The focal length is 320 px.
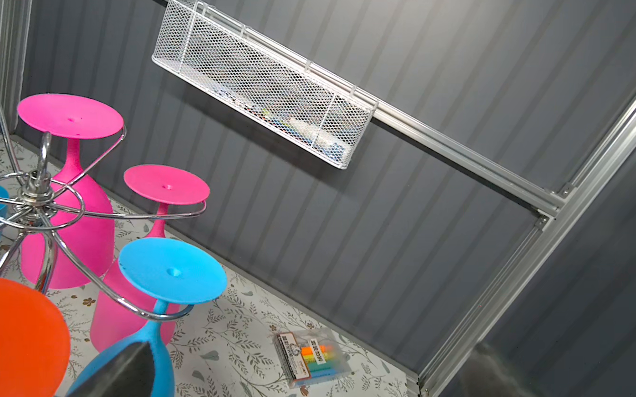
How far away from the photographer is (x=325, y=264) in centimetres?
74.4

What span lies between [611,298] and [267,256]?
24.06 inches

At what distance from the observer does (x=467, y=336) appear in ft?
2.306

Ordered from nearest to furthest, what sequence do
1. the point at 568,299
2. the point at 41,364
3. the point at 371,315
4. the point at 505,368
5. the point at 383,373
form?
the point at 505,368, the point at 41,364, the point at 568,299, the point at 383,373, the point at 371,315

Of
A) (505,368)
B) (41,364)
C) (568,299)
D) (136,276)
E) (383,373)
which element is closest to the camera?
(505,368)

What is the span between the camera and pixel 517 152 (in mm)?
591

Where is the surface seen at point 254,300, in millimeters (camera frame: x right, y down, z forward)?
(-140, 205, 699)

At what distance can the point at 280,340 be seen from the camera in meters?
0.625

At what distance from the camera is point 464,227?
65.4cm

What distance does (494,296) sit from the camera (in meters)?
0.667

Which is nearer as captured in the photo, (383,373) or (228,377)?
(228,377)

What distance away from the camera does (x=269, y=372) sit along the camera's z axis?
57.9 centimetres

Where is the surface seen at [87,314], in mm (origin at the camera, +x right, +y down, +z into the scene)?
(-368, 173, 509)

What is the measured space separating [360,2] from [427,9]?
0.391 ft

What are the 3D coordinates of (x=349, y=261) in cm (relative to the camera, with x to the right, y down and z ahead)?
(6.8, 13.2, 73.0)

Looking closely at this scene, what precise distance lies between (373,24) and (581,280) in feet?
1.711

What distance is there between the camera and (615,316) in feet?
1.441

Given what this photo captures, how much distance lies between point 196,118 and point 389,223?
0.476m

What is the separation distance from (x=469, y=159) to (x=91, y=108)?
1.915 feet

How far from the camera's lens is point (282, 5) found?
589 mm

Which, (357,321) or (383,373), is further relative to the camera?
(357,321)

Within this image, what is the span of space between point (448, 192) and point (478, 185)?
0.055m
